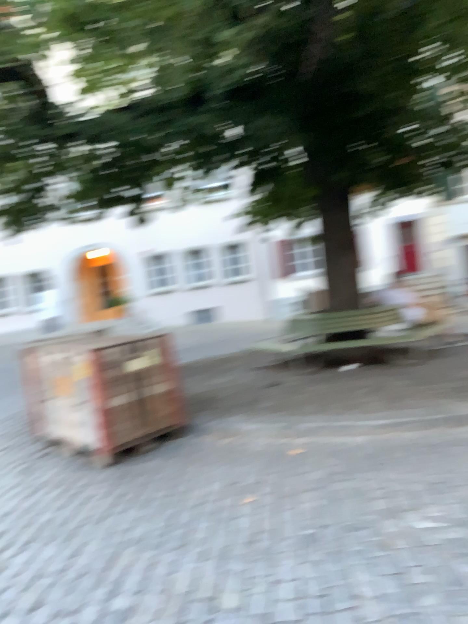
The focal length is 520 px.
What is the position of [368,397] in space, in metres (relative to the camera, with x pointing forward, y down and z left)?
(4.93, 0.87, -1.27)

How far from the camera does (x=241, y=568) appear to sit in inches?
95.6

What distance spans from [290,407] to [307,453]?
3.75ft

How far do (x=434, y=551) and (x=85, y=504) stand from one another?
2154 mm

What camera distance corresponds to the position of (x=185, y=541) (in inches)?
109

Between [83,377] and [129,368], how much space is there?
0.37 m

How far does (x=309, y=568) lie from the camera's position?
2.37 meters

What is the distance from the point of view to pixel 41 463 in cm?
439

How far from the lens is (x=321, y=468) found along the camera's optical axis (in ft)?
11.5

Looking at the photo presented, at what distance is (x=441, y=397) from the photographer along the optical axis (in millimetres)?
4621

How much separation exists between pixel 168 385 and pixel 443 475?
2242 millimetres

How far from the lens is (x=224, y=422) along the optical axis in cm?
480

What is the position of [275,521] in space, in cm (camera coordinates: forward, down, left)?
(286, 118, -23)

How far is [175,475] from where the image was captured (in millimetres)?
3732

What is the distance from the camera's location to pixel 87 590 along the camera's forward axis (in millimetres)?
2396

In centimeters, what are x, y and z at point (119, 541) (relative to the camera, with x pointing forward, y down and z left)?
(286, 129, 62)

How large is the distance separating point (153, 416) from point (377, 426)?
1.82 m
